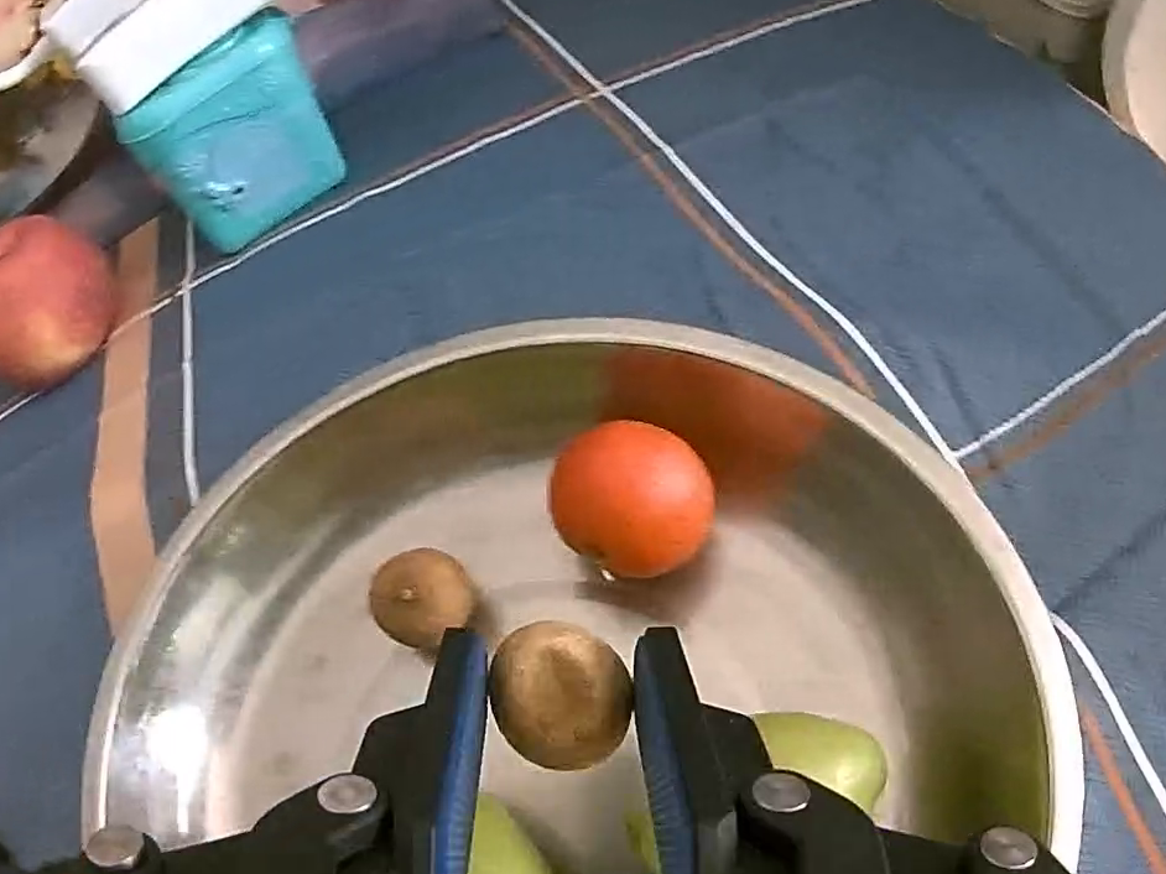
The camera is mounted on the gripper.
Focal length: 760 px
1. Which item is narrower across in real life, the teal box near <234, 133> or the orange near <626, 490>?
The orange
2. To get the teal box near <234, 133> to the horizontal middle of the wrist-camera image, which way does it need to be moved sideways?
Right
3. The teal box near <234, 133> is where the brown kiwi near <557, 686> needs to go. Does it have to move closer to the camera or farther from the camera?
Farther
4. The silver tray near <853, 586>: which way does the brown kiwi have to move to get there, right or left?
Right
